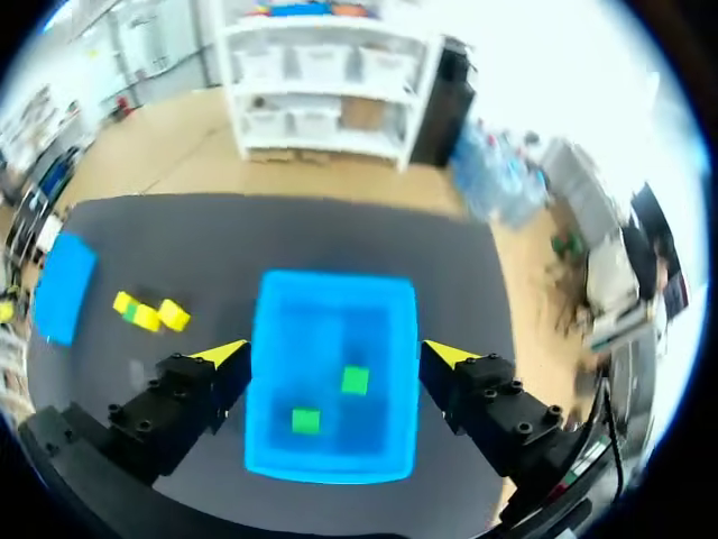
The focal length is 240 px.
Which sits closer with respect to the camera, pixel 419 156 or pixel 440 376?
pixel 440 376

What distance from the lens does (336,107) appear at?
3.923ft

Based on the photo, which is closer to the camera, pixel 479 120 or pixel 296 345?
pixel 296 345

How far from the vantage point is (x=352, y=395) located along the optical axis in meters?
0.26

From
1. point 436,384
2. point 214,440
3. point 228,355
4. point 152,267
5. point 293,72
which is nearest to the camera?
point 228,355

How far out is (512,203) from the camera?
43.67 inches

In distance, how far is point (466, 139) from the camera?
4.114 ft

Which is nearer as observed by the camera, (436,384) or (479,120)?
(436,384)

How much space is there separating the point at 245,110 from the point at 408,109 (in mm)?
1021

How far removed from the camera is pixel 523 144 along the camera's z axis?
1188mm

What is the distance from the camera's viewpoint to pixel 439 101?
107.8cm

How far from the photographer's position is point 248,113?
3.737ft

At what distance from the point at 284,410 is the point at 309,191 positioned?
127.2 cm

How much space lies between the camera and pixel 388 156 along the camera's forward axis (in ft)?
5.07

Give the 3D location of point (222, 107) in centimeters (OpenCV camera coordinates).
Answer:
(-124.4, -157.7, 180.1)

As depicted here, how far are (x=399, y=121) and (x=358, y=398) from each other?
5.589 feet

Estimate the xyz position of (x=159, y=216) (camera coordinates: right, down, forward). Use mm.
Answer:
(-371, -92, 364)

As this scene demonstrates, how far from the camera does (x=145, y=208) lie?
1.215 ft

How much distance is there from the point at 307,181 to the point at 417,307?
124.3 cm

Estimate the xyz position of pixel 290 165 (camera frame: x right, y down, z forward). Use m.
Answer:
(-0.360, -0.632, 1.441)

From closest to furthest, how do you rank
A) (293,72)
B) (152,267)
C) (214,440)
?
(214,440)
(152,267)
(293,72)

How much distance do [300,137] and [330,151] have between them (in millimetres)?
252

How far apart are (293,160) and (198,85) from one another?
237.7cm
